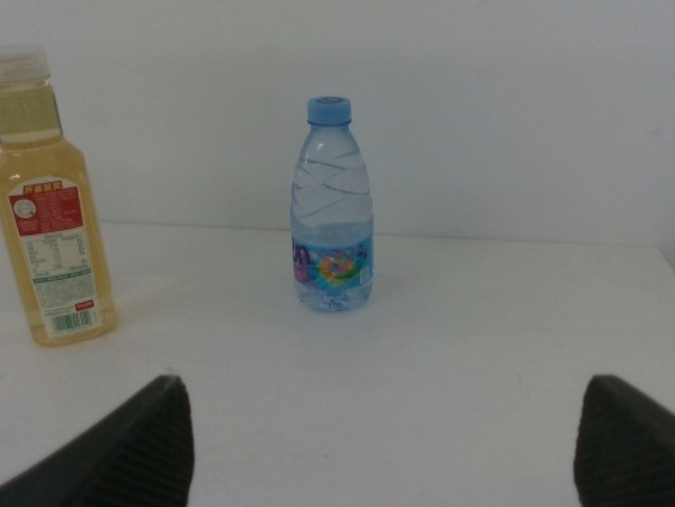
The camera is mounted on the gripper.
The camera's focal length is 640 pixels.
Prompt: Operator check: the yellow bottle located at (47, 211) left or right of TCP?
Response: Left

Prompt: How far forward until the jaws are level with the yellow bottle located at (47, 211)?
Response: About 30.3 cm

